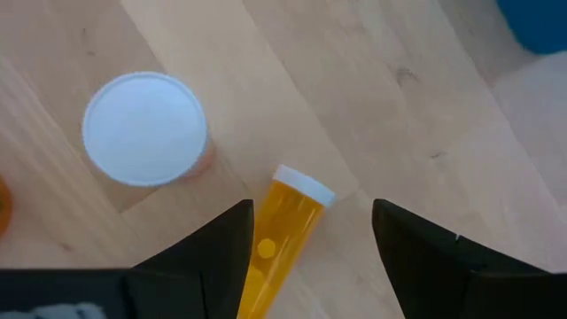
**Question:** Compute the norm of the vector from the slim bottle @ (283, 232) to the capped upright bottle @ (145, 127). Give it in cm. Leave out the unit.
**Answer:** 7.1

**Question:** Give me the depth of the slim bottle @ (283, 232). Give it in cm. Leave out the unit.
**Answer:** 11.6

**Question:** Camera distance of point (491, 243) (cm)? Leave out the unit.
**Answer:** 14.9

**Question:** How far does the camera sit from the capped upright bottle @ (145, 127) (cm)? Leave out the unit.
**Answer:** 6.3

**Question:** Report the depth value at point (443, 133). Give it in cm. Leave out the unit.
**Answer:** 14.8

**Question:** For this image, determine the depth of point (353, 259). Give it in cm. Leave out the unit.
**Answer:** 13.4

